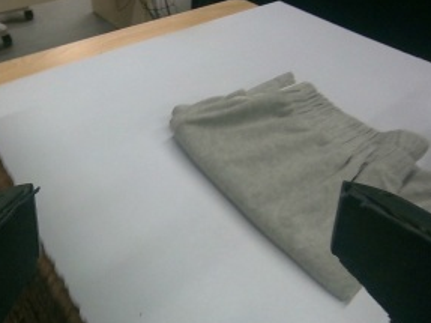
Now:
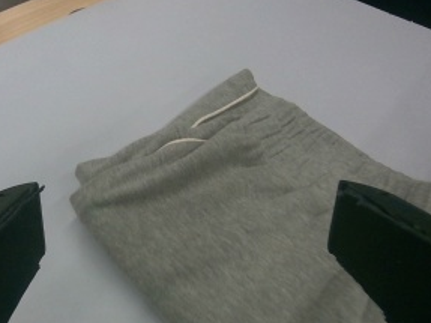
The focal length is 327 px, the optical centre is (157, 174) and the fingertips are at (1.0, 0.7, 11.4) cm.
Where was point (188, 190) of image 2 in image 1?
[243, 124]
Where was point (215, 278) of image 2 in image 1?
[254, 167]
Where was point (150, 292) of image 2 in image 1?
[213, 169]
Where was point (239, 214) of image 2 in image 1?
[273, 138]
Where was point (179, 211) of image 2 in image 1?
[235, 134]
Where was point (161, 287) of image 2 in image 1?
[221, 166]
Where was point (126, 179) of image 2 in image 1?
[206, 111]
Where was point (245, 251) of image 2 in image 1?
[274, 157]
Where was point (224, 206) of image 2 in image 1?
[264, 134]
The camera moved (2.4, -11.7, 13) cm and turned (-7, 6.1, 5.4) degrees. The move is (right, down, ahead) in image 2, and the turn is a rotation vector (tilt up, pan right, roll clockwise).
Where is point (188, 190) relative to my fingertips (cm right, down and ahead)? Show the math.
In image 1: (243, 124)
Lens distortion: small
Without the rotation = (243, 124) rotated by (7, -6.1, -5.4) degrees = (202, 77)
Parallax in y = 77 - 190 = -113 px
Pixels from centre = 77 - 174 = -97 px
Depth = (focal length * move down - pixels from centre * move ahead) / parallax = (327 * (-11.7) - (-97) * 13) / (-113) = (-3825.9 - (-1261)) / (-113) = -2564.9 / (-113) = 22.7 cm
Right of the camera = (x - centre x) * depth / focal length = (188 - 157) * 22.7 / 327 = 2.2 cm
Down from the camera = (y - centre y) * depth / focal length = (190 - 174) * 22.7 / 327 = 1.1 cm
From the fingertips = (right, down, depth) - fingertips = (2.2, 1.1, 22.7) - (1.0, 0.7, 11.4) = (1.2, 0.4, 11.3) cm
Between the fingers? no
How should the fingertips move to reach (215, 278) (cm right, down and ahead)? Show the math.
In image 1: (254, 167)
Lens distortion: small
Without the rotation = (254, 167) rotated by (7, -6.1, -5.4) degrees = (215, 120)
Parallax in y = 120 - 278 = -158 px
Pixels from centre = 120 - 174 = -54 px
Depth = (focal length * move down - pixels from centre * move ahead) / parallax = (327 * (-11.7) - (-54) * 13) / (-158) = (-3825.9 - (-702)) / (-158) = -3123.9 / (-158) = 19.8 cm
Right of the camera = (x - centre x) * depth / focal length = (215 - 157) * 19.8 / 327 = 3.5 cm
Down from the camera = (y - centre y) * depth / focal length = (278 - 174) * 19.8 / 327 = 6.3 cm
From the fingertips = (right, down, depth) - fingertips = (3.5, 6.3, 19.8) - (1.0, 0.7, 11.4) = (2.5, 5.6, 8.4) cm
Between the fingers? no
